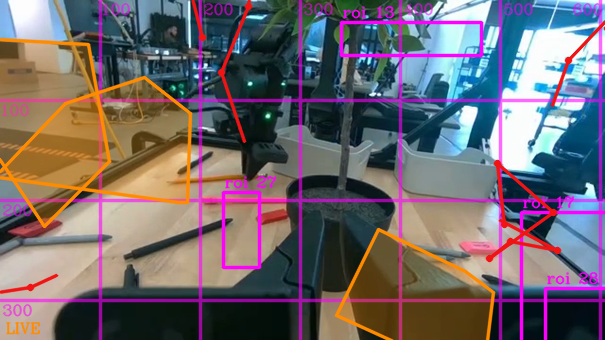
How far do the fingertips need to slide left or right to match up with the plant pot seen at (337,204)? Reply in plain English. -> About 3cm to the right.
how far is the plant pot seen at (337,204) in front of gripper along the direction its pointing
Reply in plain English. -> 22cm along the approach axis.
